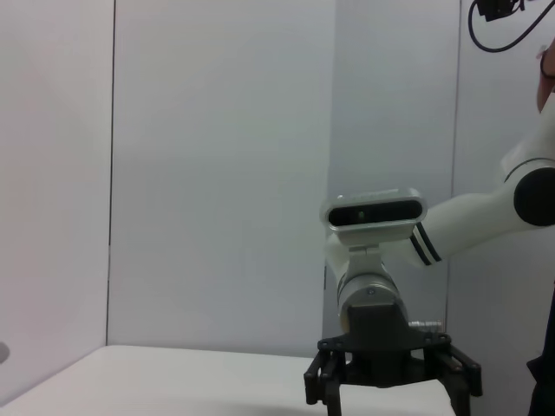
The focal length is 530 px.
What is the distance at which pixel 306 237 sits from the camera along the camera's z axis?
0.928 meters

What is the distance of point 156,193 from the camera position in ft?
3.096

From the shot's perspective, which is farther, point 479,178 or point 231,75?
point 479,178

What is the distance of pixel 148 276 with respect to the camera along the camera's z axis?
0.947m

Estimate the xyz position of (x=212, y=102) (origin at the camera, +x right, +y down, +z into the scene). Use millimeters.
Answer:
(-104, -192, 937)

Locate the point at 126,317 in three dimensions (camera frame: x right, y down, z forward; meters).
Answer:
(-0.261, 0.192, 0.952)

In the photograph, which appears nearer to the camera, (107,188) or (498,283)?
(107,188)

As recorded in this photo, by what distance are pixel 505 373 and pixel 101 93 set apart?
1.214 m

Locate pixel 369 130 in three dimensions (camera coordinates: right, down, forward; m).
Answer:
(0.273, -0.224, 1.476)

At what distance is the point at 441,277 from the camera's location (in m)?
1.433

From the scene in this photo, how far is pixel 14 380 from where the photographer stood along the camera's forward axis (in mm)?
702

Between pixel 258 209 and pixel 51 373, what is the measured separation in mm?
415

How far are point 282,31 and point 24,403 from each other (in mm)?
703

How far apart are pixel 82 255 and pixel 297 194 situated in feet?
1.220

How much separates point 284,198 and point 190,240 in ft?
0.607

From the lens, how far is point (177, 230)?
0.943 m

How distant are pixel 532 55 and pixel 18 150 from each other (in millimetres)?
1279

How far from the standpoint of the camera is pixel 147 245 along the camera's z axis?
94.6cm

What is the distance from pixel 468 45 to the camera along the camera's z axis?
143.5 cm

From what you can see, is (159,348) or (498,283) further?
(498,283)

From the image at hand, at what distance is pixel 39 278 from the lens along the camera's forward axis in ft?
2.475
